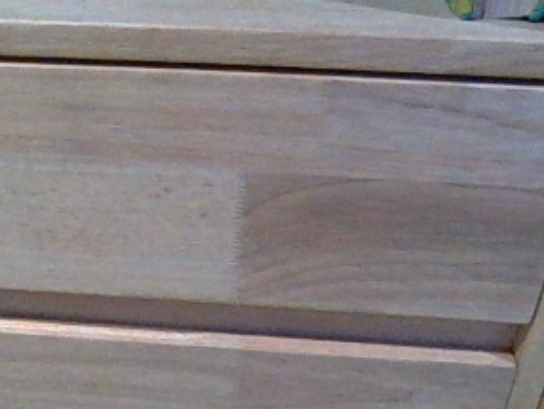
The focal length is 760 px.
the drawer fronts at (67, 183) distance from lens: 40 centimetres
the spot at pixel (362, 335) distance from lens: 45 centimetres
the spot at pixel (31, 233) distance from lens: 41 centimetres
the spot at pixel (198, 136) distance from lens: 39 centimetres
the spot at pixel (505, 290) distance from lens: 43 centimetres
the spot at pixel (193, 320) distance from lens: 45 centimetres
